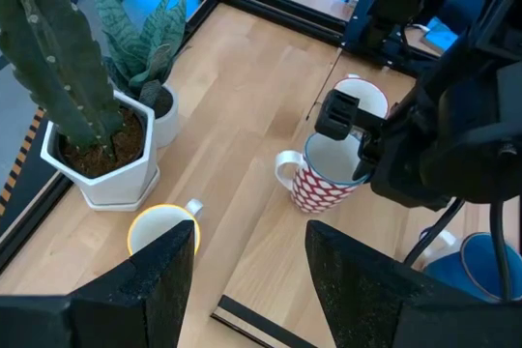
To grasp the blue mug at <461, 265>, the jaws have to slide right.
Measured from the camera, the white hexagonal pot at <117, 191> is 43.0 cm away.
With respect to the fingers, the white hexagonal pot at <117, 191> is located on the left.
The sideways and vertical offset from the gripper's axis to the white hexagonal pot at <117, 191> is 15.3 cm left and 11.0 cm down.
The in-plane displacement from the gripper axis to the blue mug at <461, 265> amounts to 30.1 cm right and 18.8 cm down.
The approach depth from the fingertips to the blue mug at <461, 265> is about 24.2 cm.
